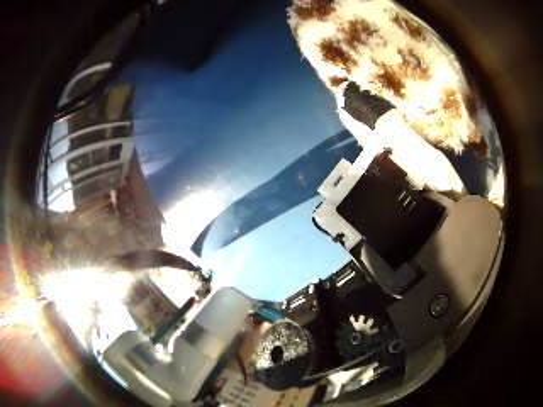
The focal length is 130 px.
Pixel <280, 256> to pixel <189, 304>, how far, in millimeters? About 785mm.
quick q: pixel <189, 304> under 300mm from the cam? Reply YES or NO. NO.
From the camera's point of view, which is nearer: pixel <189, 167> or pixel <294, 168>? Closer: pixel <294, 168>
